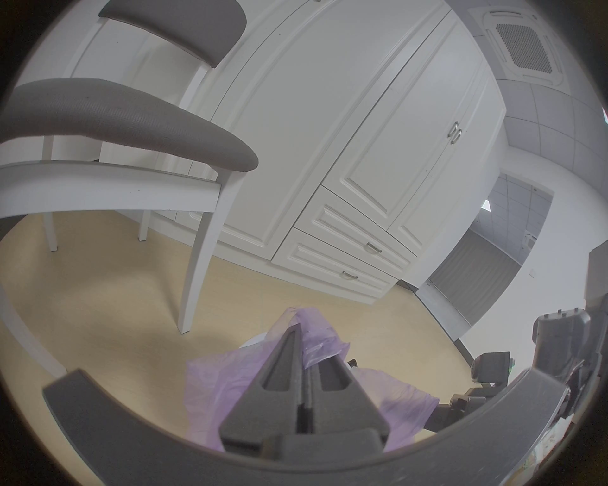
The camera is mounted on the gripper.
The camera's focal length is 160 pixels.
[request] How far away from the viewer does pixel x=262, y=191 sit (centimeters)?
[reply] About 51.7 cm.
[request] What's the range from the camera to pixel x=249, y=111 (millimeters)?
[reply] About 378 mm.
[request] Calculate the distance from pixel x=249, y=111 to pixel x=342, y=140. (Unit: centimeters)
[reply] About 29.8 cm.
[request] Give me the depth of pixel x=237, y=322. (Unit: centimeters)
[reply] About 44.8 cm.
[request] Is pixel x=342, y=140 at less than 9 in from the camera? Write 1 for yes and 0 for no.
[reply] 0
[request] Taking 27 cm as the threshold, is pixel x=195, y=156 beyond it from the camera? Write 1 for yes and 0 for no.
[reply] 0
